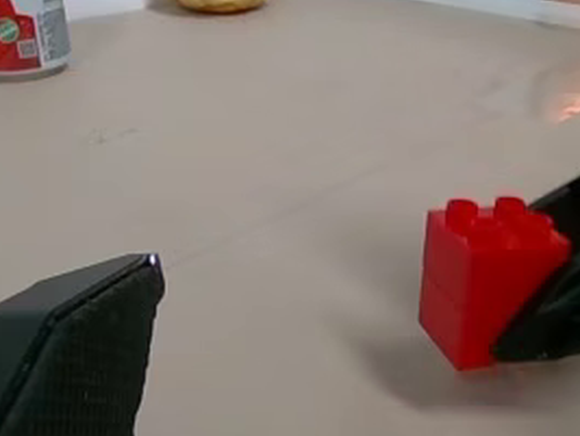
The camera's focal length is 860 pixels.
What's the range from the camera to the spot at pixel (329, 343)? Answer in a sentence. The distance between the lens and the spot at pixel (329, 343) is 28.2 cm.
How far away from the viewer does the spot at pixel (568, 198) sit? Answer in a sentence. The range from the camera to the spot at pixel (568, 198) is 26.6 cm.
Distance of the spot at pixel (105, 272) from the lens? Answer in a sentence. Along the camera's viewing axis, the spot at pixel (105, 272) is 9.4 cm out.
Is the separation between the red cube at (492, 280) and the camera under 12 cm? no
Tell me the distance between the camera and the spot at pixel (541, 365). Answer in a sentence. The spot at pixel (541, 365) appears at a camera distance of 26.1 cm.
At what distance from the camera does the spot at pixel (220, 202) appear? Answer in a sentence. Along the camera's viewing axis, the spot at pixel (220, 202) is 39.6 cm out.
